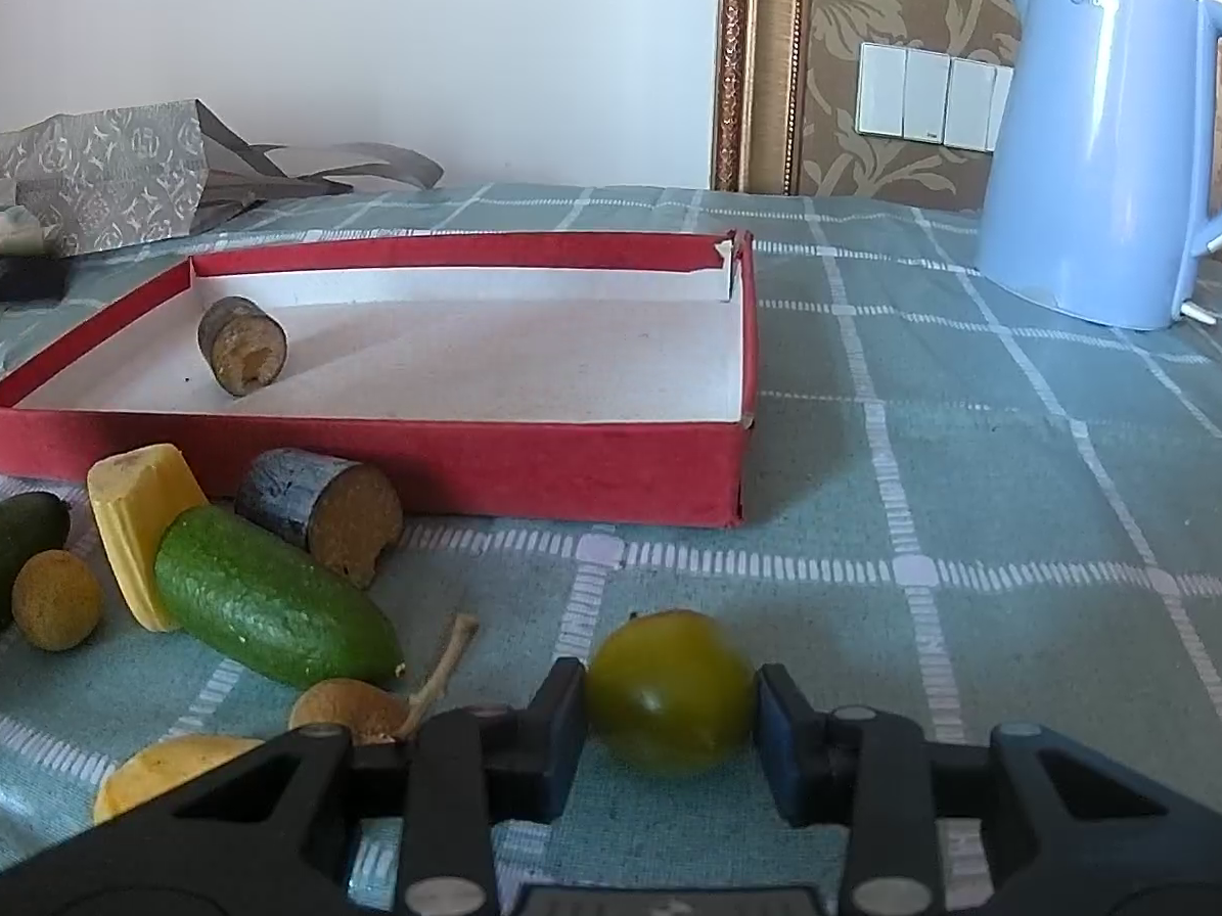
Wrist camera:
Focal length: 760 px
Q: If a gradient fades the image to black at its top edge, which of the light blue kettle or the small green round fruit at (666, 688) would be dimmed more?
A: the light blue kettle
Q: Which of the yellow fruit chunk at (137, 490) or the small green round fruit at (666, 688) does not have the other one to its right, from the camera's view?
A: the small green round fruit
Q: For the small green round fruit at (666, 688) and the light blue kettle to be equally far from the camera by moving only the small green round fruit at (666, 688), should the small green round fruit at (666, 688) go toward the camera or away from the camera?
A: away from the camera
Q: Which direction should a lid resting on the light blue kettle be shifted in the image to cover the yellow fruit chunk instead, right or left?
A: left
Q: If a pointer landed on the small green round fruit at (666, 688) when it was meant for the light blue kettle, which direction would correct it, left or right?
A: right
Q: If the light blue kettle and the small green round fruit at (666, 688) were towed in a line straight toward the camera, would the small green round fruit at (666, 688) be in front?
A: yes
